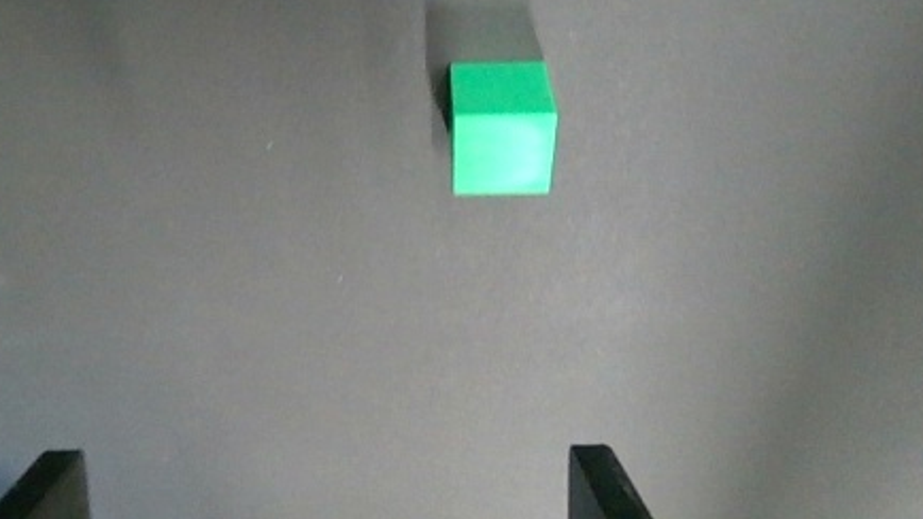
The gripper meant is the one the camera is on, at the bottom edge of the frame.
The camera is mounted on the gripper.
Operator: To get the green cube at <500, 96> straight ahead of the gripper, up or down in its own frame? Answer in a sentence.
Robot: Go up.
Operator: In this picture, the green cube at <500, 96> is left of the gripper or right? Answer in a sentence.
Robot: It's right for the green cube at <500, 96>.
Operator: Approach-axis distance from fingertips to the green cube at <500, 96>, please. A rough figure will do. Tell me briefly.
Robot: Estimated 134 mm.
